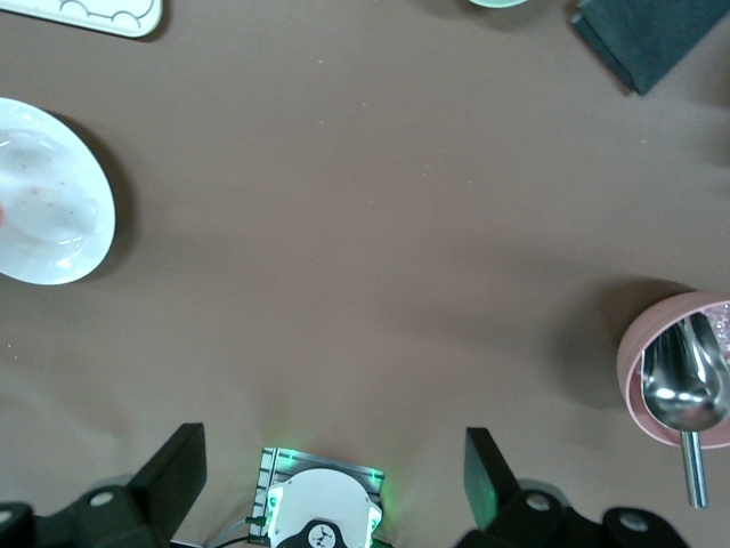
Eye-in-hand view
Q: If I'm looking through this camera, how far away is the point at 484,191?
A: 52.5cm
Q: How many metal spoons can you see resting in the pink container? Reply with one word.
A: One
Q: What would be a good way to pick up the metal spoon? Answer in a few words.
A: Grip it by its handle
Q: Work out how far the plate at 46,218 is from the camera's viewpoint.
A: 56.4cm
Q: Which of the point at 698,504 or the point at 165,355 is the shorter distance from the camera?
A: The point at 698,504
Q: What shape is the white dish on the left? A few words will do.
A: Round, like a circle
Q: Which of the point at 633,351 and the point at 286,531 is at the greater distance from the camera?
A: The point at 286,531
